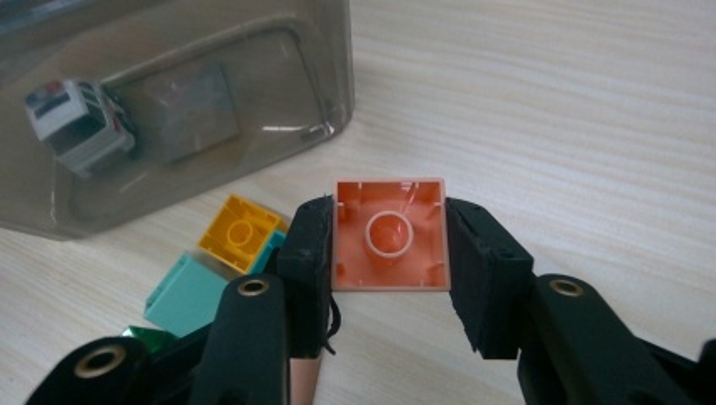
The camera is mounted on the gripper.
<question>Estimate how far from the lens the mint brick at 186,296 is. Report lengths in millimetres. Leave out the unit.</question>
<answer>165</answer>
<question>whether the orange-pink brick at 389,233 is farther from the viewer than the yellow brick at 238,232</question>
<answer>nope</answer>
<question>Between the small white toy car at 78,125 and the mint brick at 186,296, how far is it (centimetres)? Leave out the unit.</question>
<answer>12.0</answer>
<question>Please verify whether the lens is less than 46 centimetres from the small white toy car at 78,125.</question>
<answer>yep</answer>
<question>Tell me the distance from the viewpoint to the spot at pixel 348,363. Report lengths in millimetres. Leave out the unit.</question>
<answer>169</answer>
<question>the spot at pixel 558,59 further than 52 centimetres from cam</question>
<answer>nope</answer>
